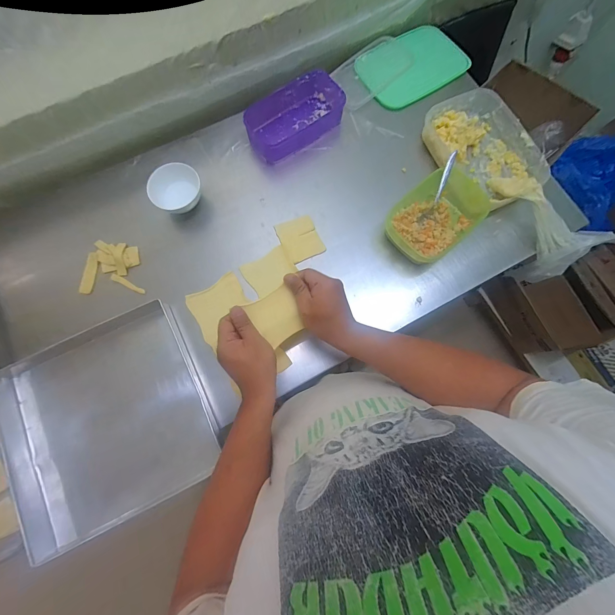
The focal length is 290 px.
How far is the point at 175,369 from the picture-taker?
1.774ft

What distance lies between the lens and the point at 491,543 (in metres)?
0.169

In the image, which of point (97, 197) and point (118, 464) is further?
point (97, 197)

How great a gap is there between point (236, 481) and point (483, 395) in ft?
1.082

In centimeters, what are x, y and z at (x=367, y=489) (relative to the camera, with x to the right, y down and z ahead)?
(5.0, 15.0, 24.4)

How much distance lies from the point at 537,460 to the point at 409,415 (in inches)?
4.93

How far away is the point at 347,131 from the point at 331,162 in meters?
0.088

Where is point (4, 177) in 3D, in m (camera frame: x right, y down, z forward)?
(-0.580, -0.249, 0.563)

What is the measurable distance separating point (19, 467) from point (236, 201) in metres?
0.601

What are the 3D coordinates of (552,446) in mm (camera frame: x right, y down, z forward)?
(178, 101, 214)

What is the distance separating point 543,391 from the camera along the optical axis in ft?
1.075

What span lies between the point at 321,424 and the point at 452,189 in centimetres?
54.7

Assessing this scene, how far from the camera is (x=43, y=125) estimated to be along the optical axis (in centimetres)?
52.9

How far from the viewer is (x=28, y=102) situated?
0.495m

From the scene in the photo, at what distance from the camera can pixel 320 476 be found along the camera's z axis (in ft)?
0.903

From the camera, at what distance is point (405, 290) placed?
0.586 m

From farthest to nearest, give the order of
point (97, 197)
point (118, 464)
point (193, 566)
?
point (97, 197)
point (118, 464)
point (193, 566)

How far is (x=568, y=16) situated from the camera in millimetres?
1026

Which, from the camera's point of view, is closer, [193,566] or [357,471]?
[357,471]

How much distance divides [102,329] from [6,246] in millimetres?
291

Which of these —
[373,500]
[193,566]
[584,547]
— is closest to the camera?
[584,547]

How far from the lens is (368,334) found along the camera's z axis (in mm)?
423

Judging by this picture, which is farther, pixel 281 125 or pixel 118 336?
pixel 281 125
